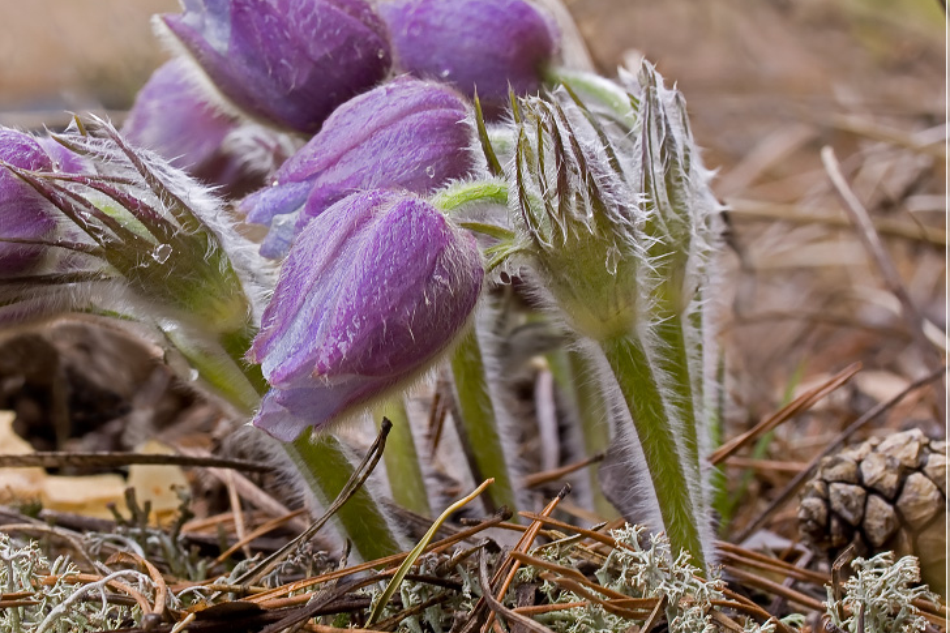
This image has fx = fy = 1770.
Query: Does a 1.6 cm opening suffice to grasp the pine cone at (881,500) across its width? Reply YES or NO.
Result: NO
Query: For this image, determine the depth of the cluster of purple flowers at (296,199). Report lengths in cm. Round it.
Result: 33 cm
